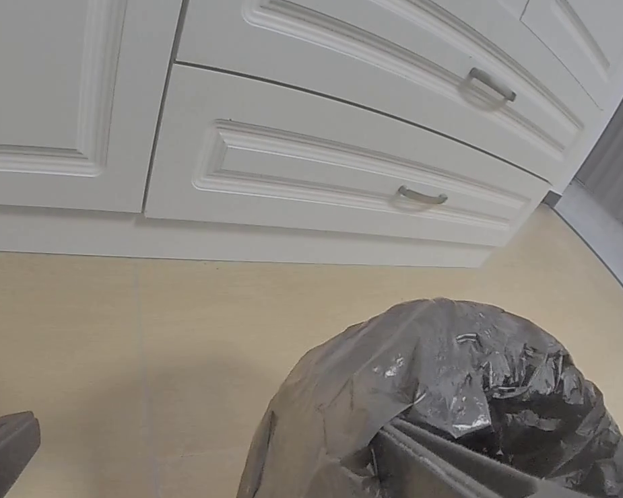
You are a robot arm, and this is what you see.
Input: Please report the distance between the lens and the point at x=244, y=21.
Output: 27.4 cm.
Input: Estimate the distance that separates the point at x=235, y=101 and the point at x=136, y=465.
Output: 35.9 cm.
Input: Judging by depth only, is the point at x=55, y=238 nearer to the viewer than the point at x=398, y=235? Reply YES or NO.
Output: YES.
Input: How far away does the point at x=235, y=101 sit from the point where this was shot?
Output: 32.5 cm.
